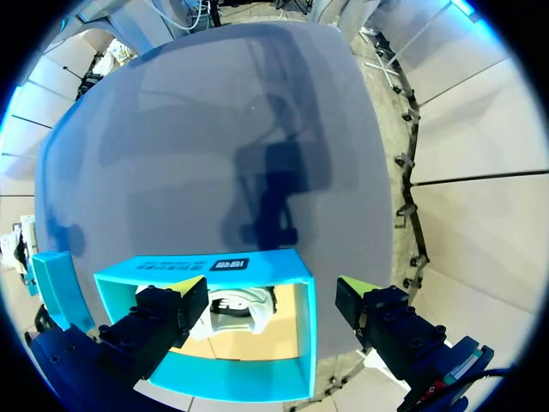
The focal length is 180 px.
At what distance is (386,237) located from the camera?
34.7cm

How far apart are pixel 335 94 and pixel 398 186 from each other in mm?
1158

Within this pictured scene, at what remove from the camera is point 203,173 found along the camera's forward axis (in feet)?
1.081

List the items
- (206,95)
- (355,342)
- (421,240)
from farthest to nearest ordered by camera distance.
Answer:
(421,240) > (355,342) > (206,95)

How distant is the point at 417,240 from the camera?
3.865ft

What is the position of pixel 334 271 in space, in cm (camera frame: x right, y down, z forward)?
(12.5, 12.7, 34.4)

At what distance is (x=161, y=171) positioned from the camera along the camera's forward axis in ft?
1.068

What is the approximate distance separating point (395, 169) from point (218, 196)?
1.354 meters

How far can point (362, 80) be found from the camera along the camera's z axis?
0.338 metres

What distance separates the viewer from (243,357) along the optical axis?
335 mm

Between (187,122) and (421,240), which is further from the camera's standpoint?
(421,240)

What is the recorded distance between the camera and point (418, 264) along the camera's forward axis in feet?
3.715

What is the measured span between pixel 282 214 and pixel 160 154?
0.289m

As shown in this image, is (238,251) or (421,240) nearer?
(238,251)

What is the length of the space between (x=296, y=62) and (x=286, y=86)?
0.091 m

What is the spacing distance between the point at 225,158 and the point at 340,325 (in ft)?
1.493

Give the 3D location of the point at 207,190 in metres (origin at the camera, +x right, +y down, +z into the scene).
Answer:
(-0.126, -0.038, 0.330)

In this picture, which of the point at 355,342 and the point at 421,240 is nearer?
the point at 355,342

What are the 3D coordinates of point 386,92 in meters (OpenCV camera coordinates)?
(1.023, -1.063, 1.141)

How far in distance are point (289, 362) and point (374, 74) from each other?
6.664 feet

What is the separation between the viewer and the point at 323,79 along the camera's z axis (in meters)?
0.334

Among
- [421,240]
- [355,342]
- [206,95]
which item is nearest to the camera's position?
[206,95]

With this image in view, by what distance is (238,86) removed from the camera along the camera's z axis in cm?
32.7
